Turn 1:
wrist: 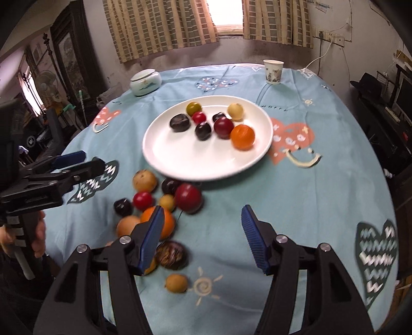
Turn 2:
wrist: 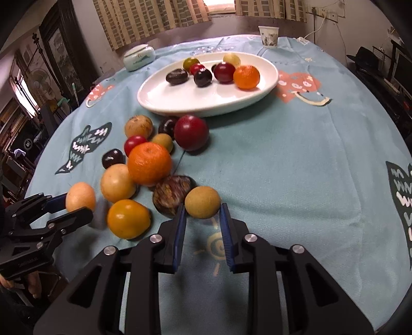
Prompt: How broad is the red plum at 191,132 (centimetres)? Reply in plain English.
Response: To fit around the red plum at 191,132, the fingers should spread 3.9cm.

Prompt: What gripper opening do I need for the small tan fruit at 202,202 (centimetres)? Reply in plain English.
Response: The small tan fruit at 202,202 has a width of 2.7cm.

